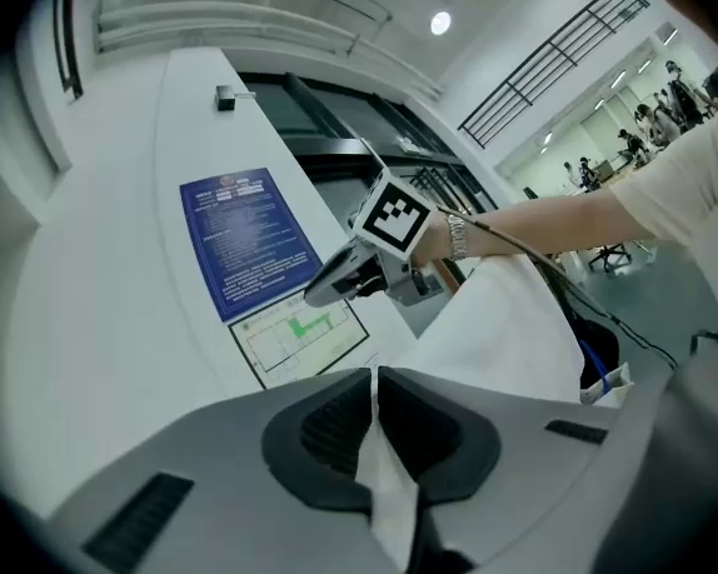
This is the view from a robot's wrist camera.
What's the depth of the point at column 398, row 148 in this frame in m?
1.696
What's the depth of the point at column 434, row 138 in this frame in m?
2.960
What's the depth of the point at column 492, row 253 in this frame in m?
0.227
What's the depth of the point at column 300, row 244 in this frame in m?
0.535
What's the depth of the point at column 290, row 295 in this frame in m?
0.474
